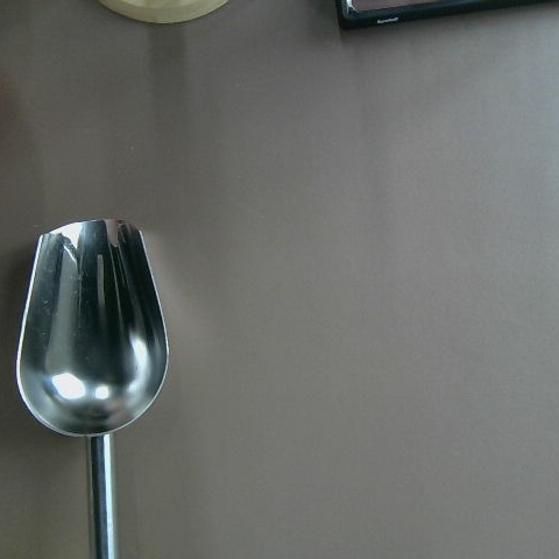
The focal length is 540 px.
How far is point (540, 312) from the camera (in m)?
0.40
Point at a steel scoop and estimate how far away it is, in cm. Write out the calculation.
Pixel: (93, 338)
Edges: (15, 376), (156, 396)
Span in the image = sqrt((156 - 15)^2 + (396 - 376)^2) = 142 px
Real span ≈ 9.0 cm
Distance = focal length * real span / span in the image = 540 * 9.0 / 142 = 34.2 cm
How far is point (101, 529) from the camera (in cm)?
34.3
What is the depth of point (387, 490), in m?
0.39
